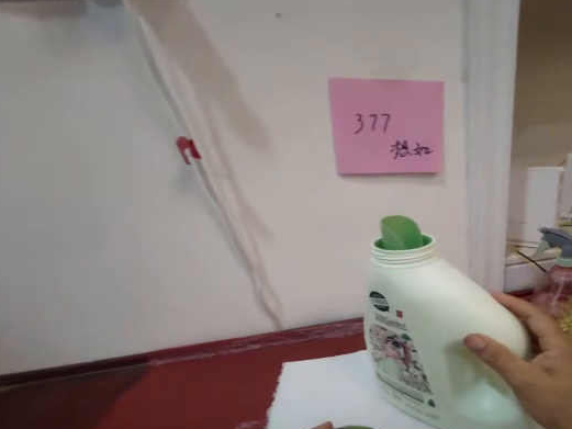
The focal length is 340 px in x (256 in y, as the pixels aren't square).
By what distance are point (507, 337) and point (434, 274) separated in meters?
0.09

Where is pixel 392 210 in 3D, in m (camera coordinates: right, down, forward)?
(0.146, -0.012, 0.482)

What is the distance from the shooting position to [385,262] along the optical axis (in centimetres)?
27.9

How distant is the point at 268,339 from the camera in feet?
1.86

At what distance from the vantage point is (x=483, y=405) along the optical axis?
0.799ft

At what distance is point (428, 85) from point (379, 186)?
0.540 ft

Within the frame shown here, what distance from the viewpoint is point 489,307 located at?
0.24 metres

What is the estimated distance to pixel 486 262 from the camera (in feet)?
1.61

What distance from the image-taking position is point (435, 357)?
0.26 m

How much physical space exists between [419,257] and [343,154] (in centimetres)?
24.3

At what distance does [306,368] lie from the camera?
465 millimetres

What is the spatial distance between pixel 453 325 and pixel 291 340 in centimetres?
36.3

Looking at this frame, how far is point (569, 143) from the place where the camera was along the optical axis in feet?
2.61

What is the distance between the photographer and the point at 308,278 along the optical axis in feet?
1.77

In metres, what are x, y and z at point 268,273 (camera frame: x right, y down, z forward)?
(-0.027, 0.116, 0.541)

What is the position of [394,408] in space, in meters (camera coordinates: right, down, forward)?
(0.112, 0.292, 0.339)

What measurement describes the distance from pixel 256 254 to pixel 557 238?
43.0 cm
